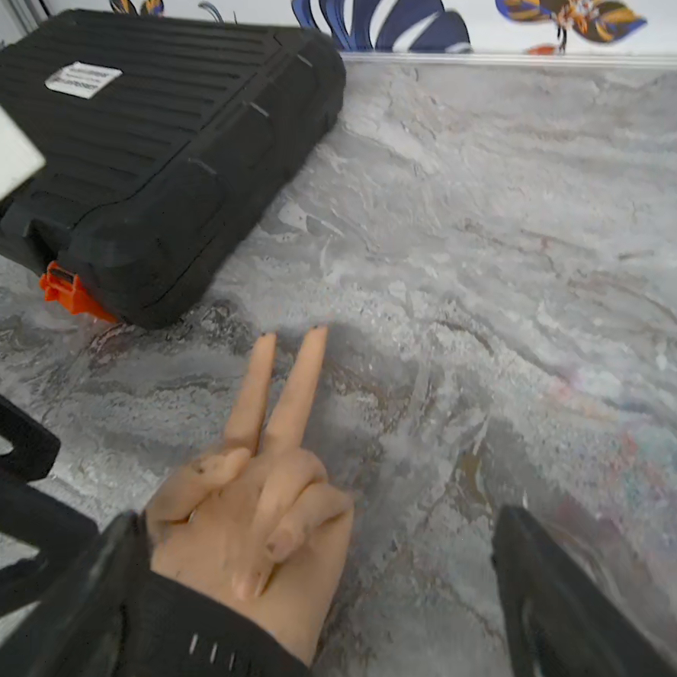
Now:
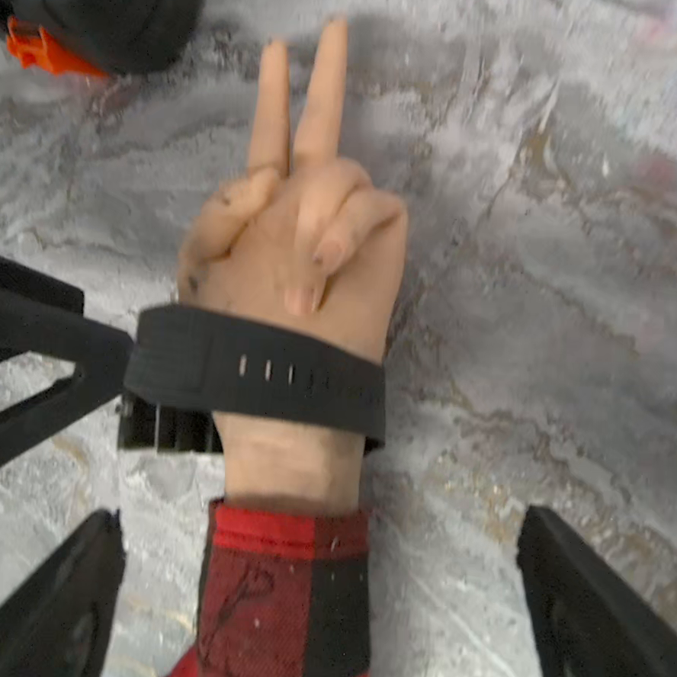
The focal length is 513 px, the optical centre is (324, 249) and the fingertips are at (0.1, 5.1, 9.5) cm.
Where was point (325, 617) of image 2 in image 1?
out of view
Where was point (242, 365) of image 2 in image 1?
[193, 643]
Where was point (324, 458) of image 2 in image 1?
out of view
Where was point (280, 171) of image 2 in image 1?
[251, 449]
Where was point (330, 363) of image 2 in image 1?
[265, 658]
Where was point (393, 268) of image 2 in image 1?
[335, 565]
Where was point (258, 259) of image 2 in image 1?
[215, 532]
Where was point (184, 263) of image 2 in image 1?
[146, 521]
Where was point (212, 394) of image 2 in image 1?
[161, 669]
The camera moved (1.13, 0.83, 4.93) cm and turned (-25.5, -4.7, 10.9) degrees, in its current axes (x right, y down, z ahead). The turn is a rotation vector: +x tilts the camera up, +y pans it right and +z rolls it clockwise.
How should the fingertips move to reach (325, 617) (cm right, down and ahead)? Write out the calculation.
Same point in image 1: out of view, so can't triangulate
Depth ~ 15.2 cm
Right of the camera ~ 0.0 cm
Down from the camera ~ 10.2 cm
From the fingertips = (right, down, depth) - fingertips = (0.0, 10.2, 15.2) - (0.1, 5.1, 9.5) = (-0.1, 5.1, 5.7) cm
Between the fingers? no
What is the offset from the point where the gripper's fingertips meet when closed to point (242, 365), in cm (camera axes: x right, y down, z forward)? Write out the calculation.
Same point in image 1: (193, 643)
Lens distortion: small, but non-square pixels can throw off triangulation
Depth ~ 13.7 cm
Right of the camera ~ -2.2 cm
Down from the camera ~ 2.9 cm
From the fingertips = (right, down, depth) - fingertips = (-2.2, 2.9, 13.7) - (0.1, 5.1, 9.5) = (-2.3, -2.2, 4.2) cm
Between the fingers? no
